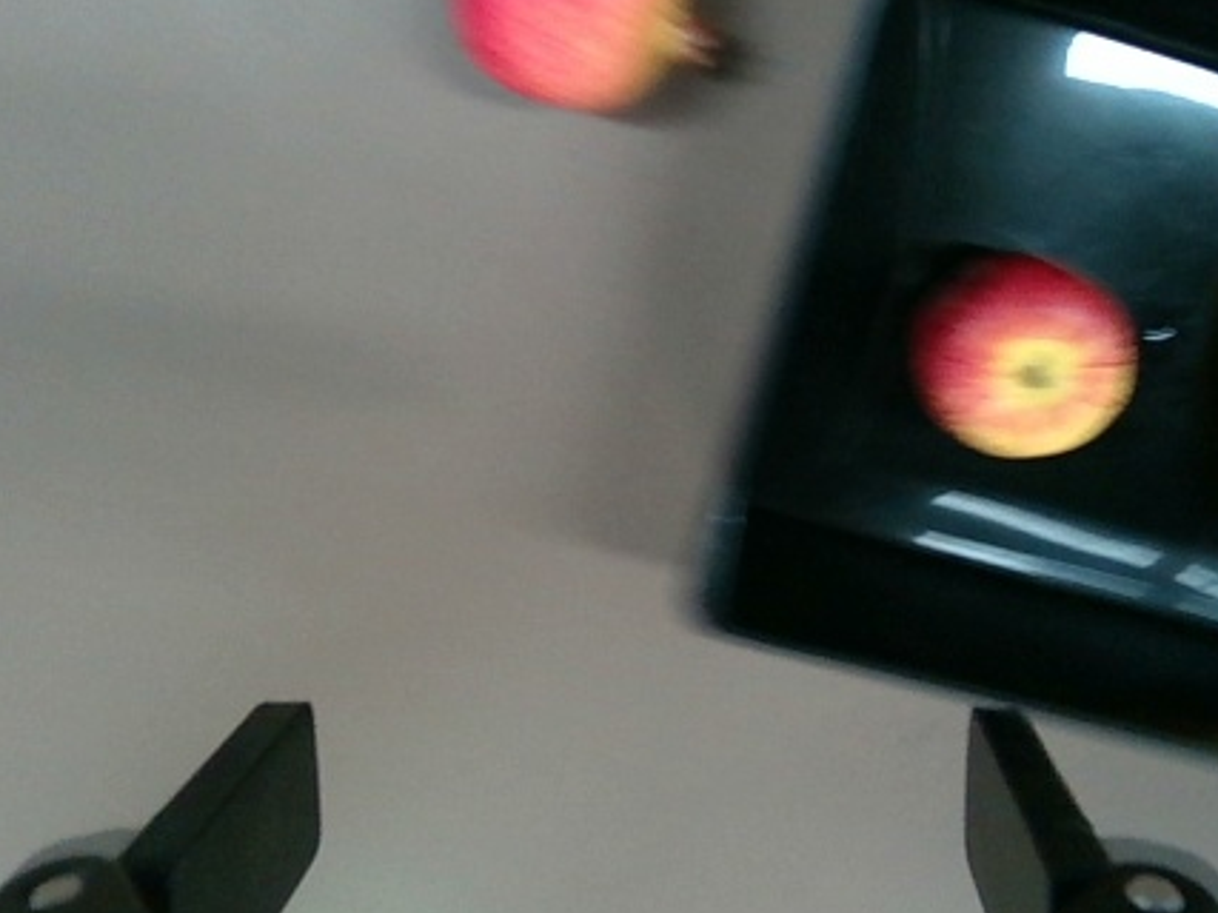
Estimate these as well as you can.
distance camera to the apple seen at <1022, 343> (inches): 15
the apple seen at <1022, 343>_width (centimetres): 8
